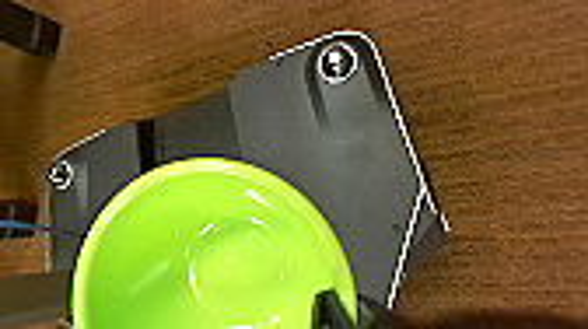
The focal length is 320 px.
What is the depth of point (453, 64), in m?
0.598
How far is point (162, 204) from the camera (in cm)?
15.9
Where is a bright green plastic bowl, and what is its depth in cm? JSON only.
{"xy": [211, 253], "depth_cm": 16.9}
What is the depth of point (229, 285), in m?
0.162
